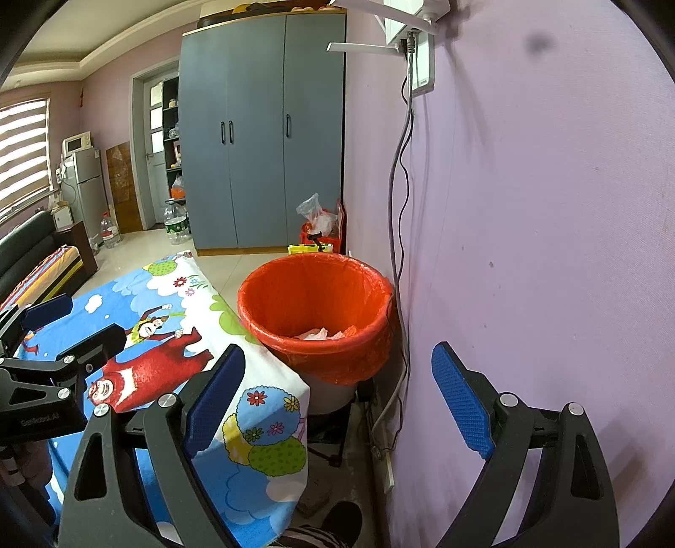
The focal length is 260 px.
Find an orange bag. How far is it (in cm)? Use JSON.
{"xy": [316, 303], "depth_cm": 57.3}
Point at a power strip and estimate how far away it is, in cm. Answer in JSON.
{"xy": [386, 459], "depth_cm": 43.8}
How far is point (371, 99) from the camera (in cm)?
59.7
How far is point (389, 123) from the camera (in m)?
0.44
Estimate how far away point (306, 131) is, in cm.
152.6
